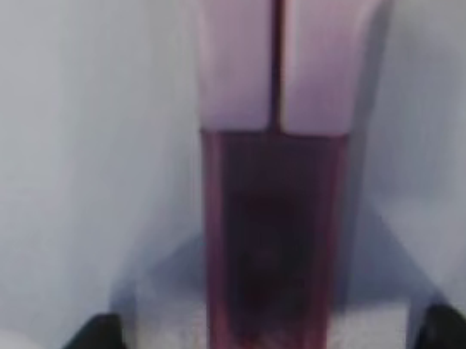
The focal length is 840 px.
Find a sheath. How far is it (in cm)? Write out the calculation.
Pixel: (272, 296)
Endpoints: (208, 343), (325, 343)
Span in the image = 325 - 208 = 117 px
Real span: about 1.6 cm
Distance = focal length * real span / span in the image = 840 * 1.6 / 117 = 11.5 cm
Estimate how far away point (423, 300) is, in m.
0.116
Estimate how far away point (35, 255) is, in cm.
11.7
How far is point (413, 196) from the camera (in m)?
0.110
